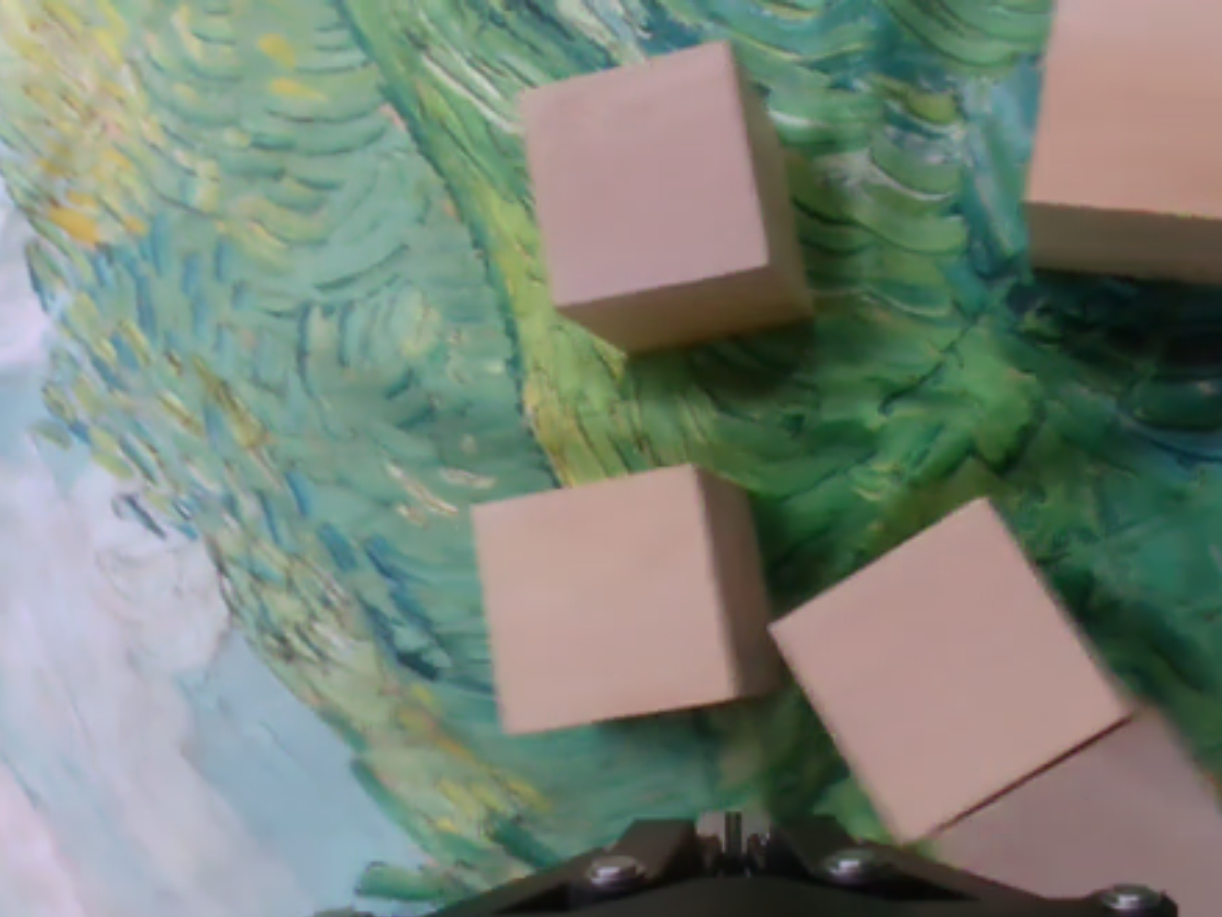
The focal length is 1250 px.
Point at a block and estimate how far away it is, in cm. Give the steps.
Pixel: (651, 140)
Edge pixels: (635, 64), (690, 342)
Size in the image = √((690 − 635)² + (342 − 64)²) = 283 px
True size ≈ 7.7 cm
Depth = focal length × true size ÷ size in the image = 1250 × 7.7 ÷ 283 = 34.0 cm
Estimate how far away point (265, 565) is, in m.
0.392
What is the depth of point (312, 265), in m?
0.399
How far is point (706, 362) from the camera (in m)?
0.367
